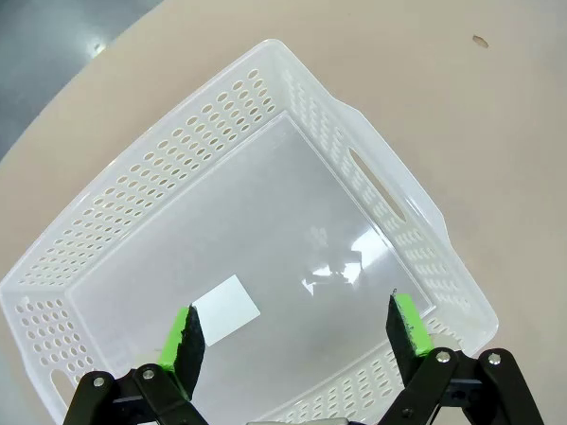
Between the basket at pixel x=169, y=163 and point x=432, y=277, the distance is 0.20 m.
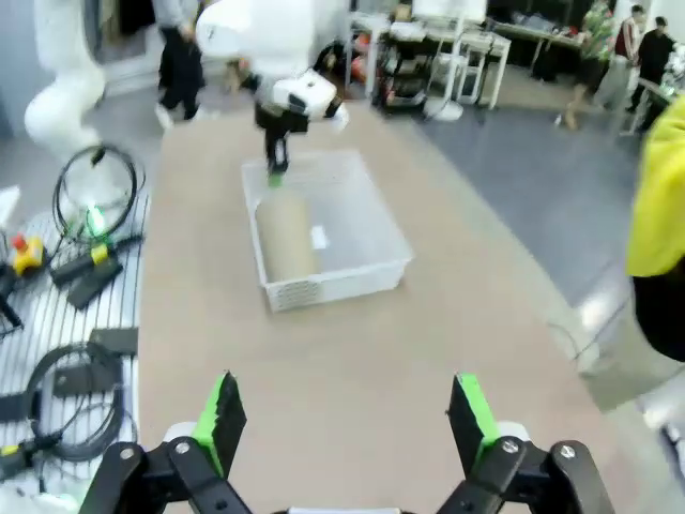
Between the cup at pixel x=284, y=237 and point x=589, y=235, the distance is 2.23 m.
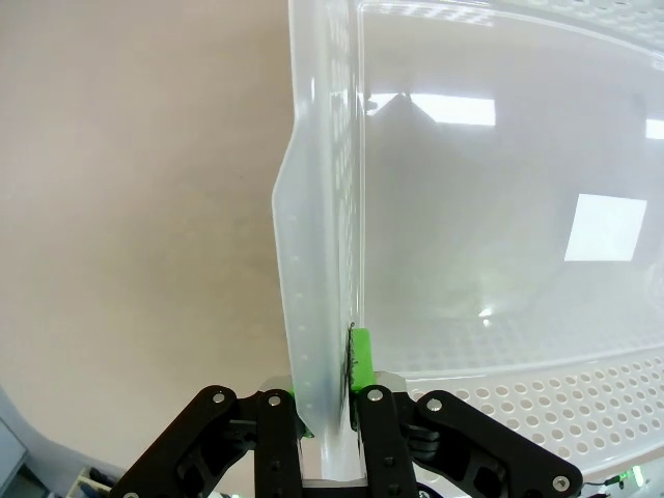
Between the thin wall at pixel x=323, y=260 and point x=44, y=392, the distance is 0.39 m.
